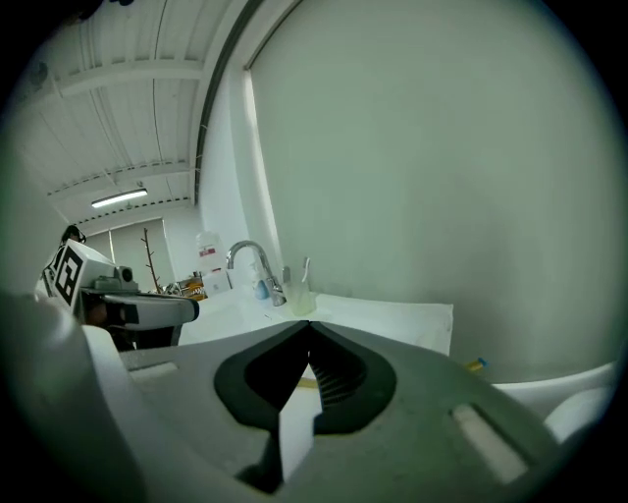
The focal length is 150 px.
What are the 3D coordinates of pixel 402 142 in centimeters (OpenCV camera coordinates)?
(22.7, -27.5, 29.4)

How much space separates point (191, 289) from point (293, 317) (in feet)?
13.899

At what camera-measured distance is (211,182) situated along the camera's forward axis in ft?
4.210

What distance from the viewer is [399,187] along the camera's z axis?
13.17 inches

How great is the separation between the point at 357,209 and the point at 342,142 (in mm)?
226

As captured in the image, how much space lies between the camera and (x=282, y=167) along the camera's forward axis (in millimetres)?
658

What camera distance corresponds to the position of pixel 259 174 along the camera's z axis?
78.7 centimetres

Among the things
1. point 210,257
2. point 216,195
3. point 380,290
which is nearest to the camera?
point 380,290

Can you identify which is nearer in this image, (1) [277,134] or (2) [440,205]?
(2) [440,205]

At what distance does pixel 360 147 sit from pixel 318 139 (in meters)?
0.187

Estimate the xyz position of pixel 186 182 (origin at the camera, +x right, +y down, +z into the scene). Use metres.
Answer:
(-2.860, -1.558, 2.574)

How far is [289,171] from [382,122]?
0.432 meters

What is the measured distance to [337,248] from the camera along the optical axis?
0.532m

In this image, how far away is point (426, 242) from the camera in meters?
0.318

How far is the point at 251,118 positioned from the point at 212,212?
1.157m

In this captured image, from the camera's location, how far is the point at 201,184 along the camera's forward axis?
6.784 feet

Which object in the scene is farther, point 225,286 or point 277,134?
point 225,286

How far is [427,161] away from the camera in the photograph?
0.269 m

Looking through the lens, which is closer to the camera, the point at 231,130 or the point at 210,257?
the point at 231,130

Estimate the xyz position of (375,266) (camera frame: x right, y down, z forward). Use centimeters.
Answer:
(19.2, 4.9, 43.8)

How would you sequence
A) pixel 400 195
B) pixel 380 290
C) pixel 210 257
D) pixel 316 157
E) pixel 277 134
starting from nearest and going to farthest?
pixel 400 195, pixel 380 290, pixel 316 157, pixel 277 134, pixel 210 257

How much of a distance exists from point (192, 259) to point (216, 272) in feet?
9.740

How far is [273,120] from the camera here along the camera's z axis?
627mm
